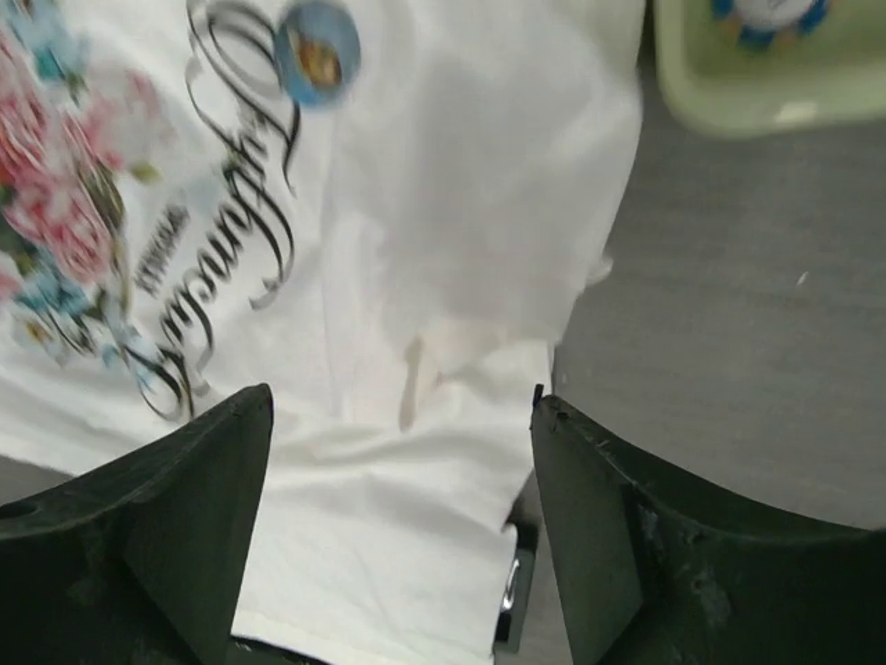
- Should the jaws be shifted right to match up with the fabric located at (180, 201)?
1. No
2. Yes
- 1.
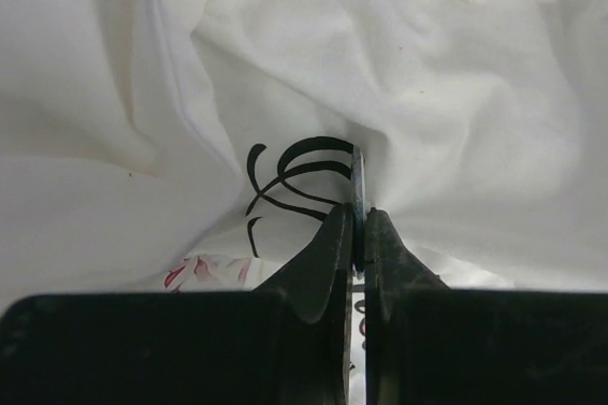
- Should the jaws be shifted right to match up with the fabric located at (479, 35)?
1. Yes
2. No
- 1.
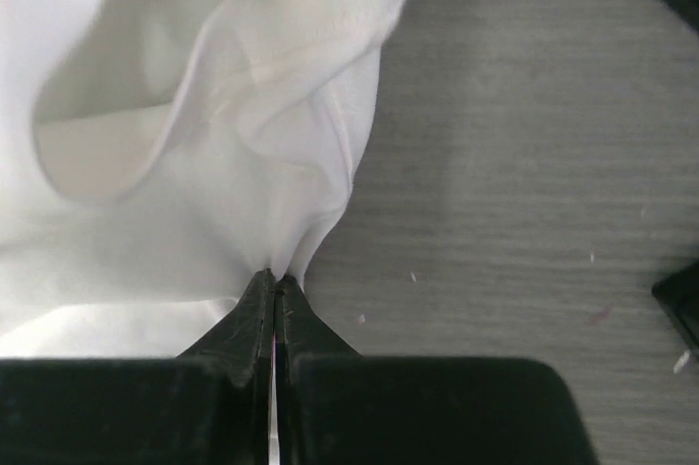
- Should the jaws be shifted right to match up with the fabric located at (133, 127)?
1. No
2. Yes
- 1.
